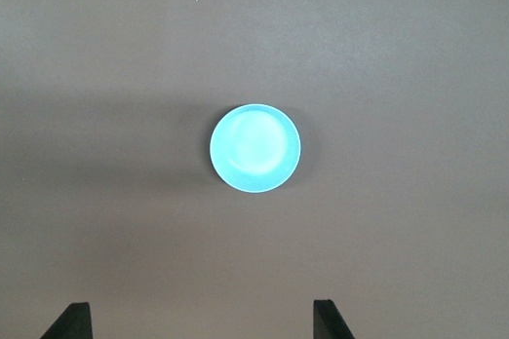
Looking at the image, how far left or right of the fingertips is the blue bowl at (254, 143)? Use a full sentence. -> Compared with the fingertips, the blue bowl sits off to the side by 2.1 inches right.
Along the line the hand is pointing, how far ahead of the fingertips does the blue bowl lie? Use a full sentence. -> Ignoring sideways offset, the blue bowl is ahead of the fingertips along the gripper's pointing direction by 15.0 inches.
Vertically, in the gripper's view, how far is the blue bowl from the jaws' center line? Use a full sentence. -> In the eye-in-hand camera, the up/down gap between the gripper's aim and the blue bowl is 2.1 inches up.
